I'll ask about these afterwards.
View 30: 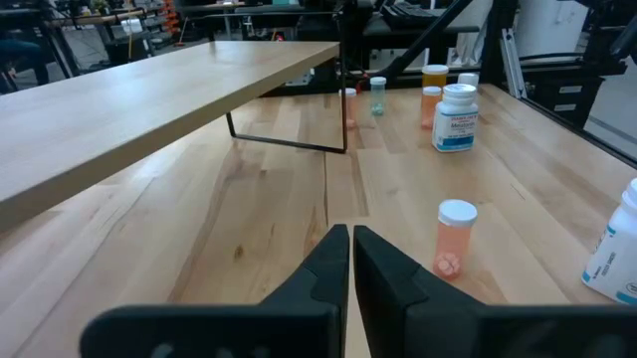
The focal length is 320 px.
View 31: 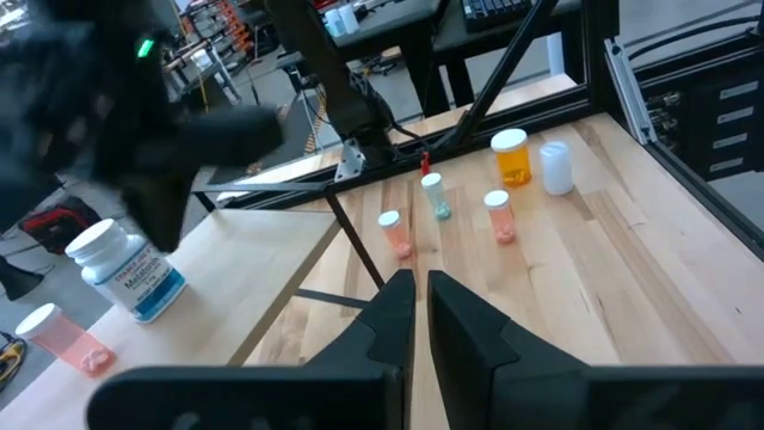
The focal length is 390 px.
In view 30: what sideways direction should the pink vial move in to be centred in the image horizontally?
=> Left.
